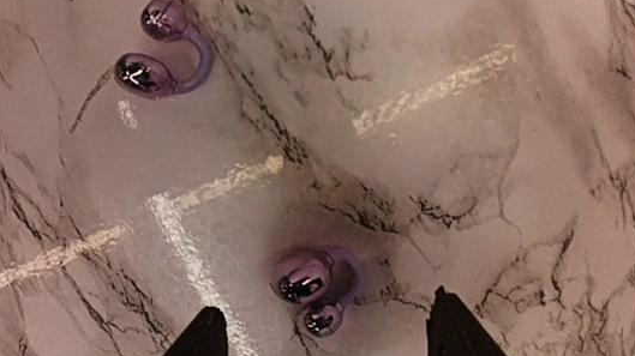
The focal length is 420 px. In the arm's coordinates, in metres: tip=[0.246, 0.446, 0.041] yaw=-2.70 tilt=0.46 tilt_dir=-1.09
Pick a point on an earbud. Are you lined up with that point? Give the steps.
Earbud: pixel (318, 276)
Going straight down, the gripper lands at: (320, 292)
Gap right in the picture ~ -0.001 m
Gap up in the picture ~ 0.006 m
Picture right, in the arm's axes = (cos(yaw), sin(yaw)) = (cos(-2.70), sin(-2.70)) = (-0.904, -0.427)
Picture up, in the arm's axes = (-sin(yaw), cos(yaw)) = (0.427, -0.904)
Move = gap right * picture right + gap up * picture up = -0.001 * (-0.904, -0.427) + 0.006 * (0.427, -0.904) = (0.003, -0.005) m
Target = tip + move = (0.246, 0.446) + (0.003, -0.005) = (0.249, 0.441) m
Distance to move = sqrt(0.003**2 + (-0.005)**2) = 0.006 m
Lined up (within 0.02 m)? 0.006 < 0.02, so yes
